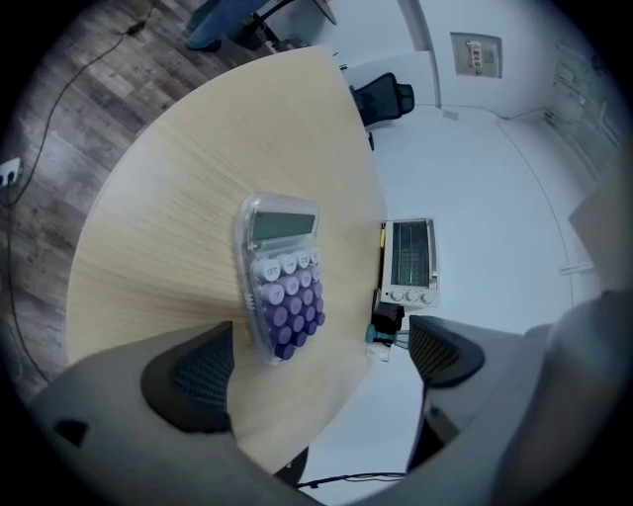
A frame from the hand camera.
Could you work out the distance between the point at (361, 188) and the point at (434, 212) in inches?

Approximately 30.2in

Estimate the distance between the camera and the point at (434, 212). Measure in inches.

Approximately 32.9in

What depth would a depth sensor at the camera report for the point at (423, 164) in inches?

Approximately 38.2in

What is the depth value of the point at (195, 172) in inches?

Approximately 3.1in

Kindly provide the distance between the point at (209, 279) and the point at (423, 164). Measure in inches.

Approximately 57.8in

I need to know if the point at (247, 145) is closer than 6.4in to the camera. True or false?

True

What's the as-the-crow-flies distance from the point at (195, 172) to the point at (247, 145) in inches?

Approximately 2.2in

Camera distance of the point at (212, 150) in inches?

Approximately 3.4in

